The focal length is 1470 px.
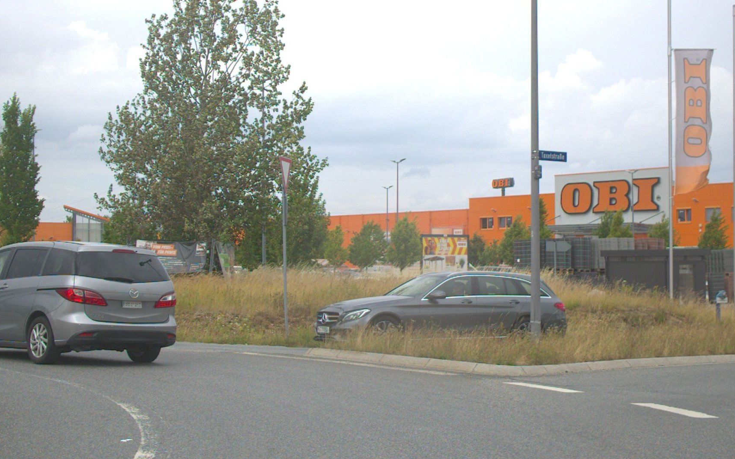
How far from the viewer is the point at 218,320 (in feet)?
104

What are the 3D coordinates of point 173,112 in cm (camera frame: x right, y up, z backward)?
(-586, 351, -4449)

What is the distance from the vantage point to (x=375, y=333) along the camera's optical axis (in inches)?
882

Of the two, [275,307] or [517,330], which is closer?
[517,330]

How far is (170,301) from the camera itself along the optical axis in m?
18.8

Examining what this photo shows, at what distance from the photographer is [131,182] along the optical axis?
156 ft

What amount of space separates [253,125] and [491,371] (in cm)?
2792

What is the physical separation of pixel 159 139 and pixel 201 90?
316 cm

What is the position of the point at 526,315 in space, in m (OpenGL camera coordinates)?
(2.82, -1.51, -26.15)

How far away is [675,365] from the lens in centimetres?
2182

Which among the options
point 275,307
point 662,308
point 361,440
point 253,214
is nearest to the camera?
point 361,440

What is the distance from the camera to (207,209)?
44.9 m

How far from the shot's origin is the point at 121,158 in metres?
45.8

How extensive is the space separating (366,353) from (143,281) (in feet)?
15.0

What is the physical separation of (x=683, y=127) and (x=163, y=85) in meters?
15.9

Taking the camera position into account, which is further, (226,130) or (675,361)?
(226,130)

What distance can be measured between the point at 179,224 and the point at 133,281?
2690 cm

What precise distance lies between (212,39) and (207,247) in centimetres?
654

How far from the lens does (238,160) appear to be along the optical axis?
146ft

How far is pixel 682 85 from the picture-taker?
43.9 m

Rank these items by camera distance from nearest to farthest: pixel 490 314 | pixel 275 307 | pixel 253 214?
pixel 490 314 → pixel 275 307 → pixel 253 214

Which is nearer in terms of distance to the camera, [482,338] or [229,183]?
[482,338]

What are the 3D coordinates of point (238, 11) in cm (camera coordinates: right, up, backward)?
(-390, 655, -4451)
